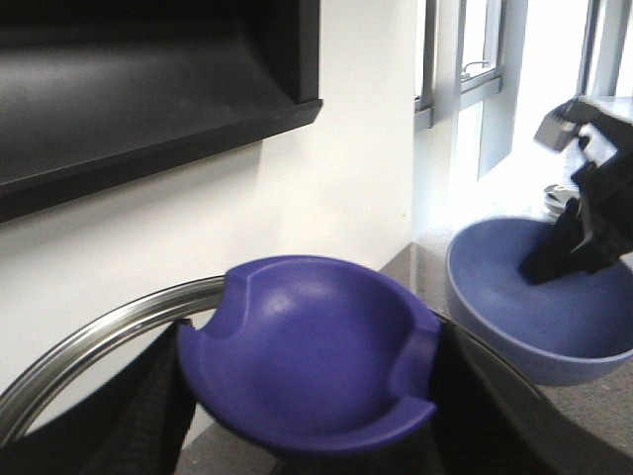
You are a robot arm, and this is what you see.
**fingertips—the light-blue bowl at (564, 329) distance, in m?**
approx. 0.364 metres

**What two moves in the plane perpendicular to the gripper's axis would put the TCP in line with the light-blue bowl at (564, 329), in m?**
0.210 metres to the right, 0.158 metres down

